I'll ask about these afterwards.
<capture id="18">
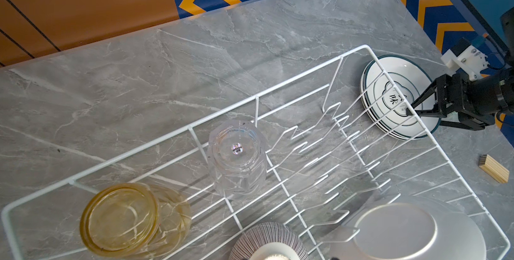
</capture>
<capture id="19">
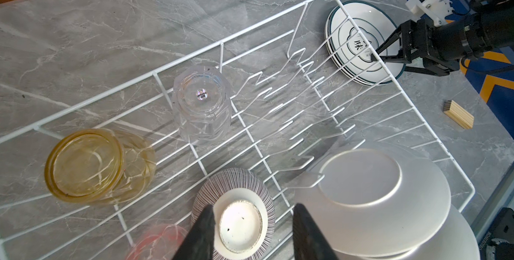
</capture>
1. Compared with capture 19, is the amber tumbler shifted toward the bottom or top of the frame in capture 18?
bottom
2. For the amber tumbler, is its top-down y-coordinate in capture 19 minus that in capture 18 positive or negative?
negative
